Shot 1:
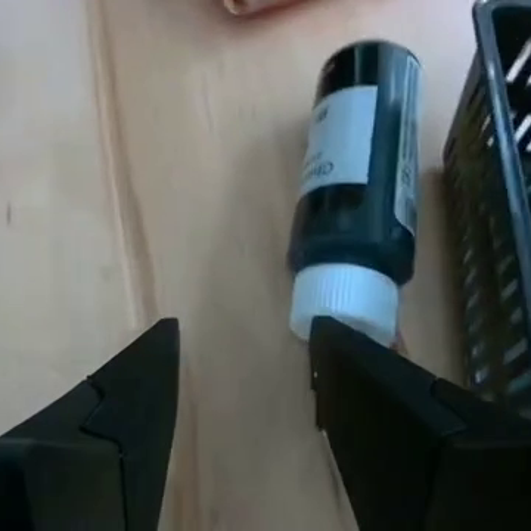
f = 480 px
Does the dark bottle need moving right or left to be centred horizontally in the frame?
left

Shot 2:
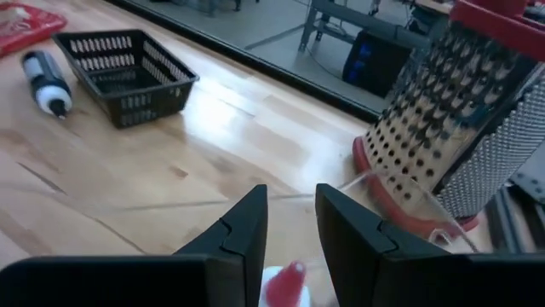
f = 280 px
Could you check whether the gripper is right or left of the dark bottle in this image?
right

